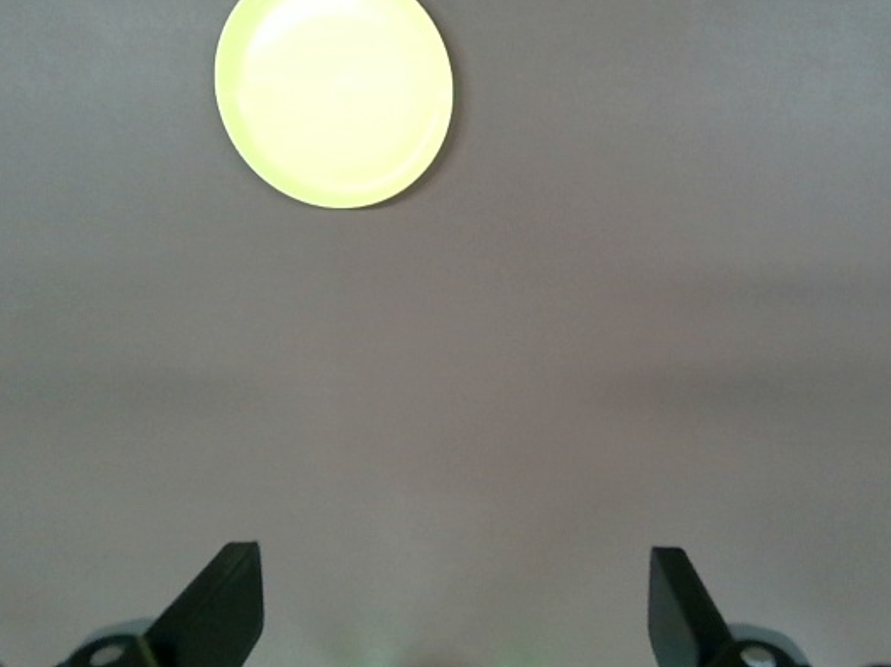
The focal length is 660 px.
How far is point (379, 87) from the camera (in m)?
0.526
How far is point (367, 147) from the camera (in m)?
0.540
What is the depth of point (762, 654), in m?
0.105
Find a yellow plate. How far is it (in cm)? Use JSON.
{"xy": [333, 72], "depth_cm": 52.2}
